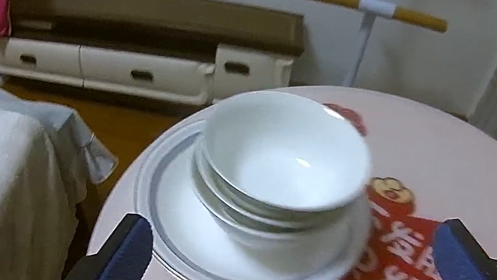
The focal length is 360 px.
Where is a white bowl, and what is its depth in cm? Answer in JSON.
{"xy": [284, 149], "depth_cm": 29.5}
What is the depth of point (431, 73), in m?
1.762
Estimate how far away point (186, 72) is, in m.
1.376
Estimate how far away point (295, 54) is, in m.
1.325
